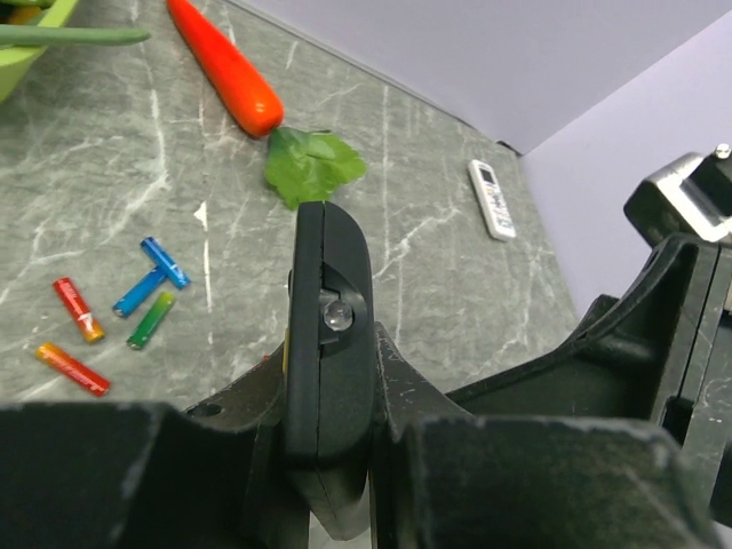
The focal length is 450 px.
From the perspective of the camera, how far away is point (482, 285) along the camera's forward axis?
0.578 meters

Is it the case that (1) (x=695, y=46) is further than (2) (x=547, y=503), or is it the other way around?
(1) (x=695, y=46)

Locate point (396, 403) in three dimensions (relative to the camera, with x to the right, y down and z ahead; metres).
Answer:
(0.006, 0.023, 0.082)

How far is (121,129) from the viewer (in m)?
0.352

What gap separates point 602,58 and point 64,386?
0.812 meters

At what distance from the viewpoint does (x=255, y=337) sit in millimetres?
347

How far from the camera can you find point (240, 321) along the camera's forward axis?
34.5 centimetres

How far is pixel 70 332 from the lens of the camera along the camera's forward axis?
0.888ft

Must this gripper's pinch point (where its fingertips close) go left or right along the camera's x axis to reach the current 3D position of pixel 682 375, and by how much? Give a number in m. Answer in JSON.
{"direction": "right", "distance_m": 0.094}

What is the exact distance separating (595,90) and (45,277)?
82.5 cm

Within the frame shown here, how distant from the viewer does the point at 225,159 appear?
15.95 inches

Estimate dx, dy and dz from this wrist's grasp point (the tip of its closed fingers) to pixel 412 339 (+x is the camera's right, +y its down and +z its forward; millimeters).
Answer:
(54, 45, 305)

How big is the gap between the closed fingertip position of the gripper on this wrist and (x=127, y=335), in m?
0.205

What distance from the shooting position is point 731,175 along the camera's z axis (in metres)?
0.169

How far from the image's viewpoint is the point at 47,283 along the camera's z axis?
0.900 ft

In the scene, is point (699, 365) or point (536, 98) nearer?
point (699, 365)

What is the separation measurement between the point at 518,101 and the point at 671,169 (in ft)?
2.094

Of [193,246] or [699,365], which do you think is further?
[193,246]

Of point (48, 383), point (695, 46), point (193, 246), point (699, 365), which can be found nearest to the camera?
point (699, 365)

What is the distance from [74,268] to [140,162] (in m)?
0.105

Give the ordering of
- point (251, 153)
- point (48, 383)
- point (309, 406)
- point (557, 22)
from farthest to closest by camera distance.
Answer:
1. point (557, 22)
2. point (251, 153)
3. point (48, 383)
4. point (309, 406)

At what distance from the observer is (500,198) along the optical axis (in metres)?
0.670

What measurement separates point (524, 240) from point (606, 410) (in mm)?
608

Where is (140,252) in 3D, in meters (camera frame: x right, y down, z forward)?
(-0.161, -0.018, 0.319)

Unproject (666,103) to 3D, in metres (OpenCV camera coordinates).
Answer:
(0.472, -0.272, 0.693)

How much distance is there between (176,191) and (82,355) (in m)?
0.148

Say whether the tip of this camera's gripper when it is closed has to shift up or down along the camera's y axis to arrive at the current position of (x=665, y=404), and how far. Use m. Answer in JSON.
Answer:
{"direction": "down", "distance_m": 0.018}
